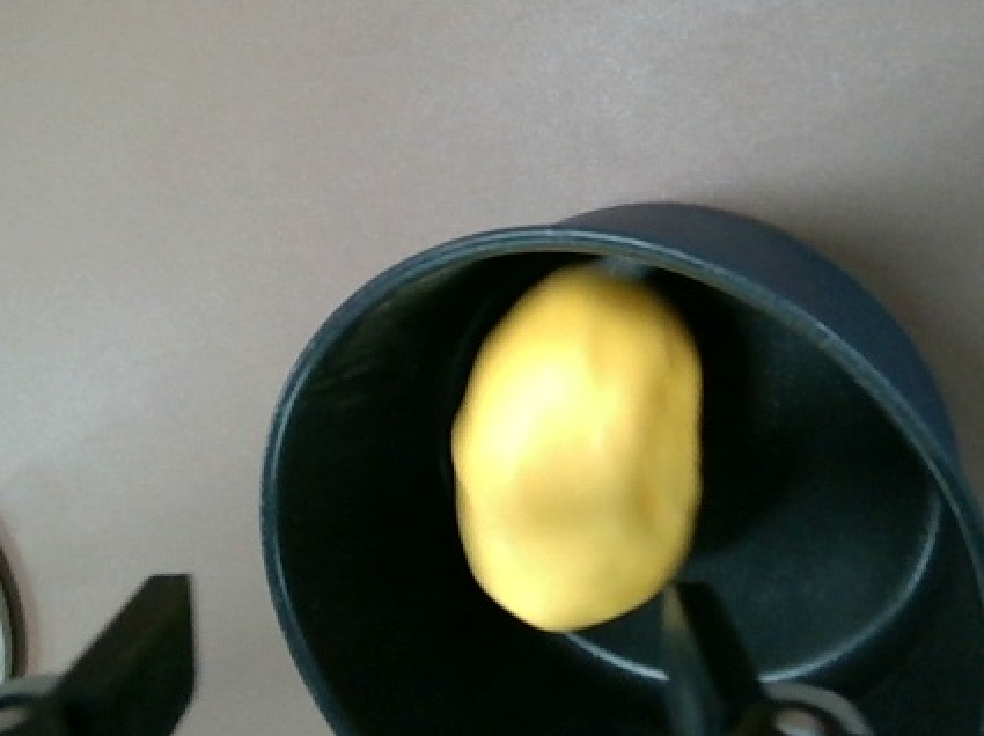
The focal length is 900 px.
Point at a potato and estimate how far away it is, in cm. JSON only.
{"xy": [579, 445], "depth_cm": 19.7}
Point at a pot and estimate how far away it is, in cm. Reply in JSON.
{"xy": [332, 487], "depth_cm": 24.2}
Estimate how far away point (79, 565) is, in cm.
40.6
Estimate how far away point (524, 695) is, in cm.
26.8
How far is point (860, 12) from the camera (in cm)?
22.5
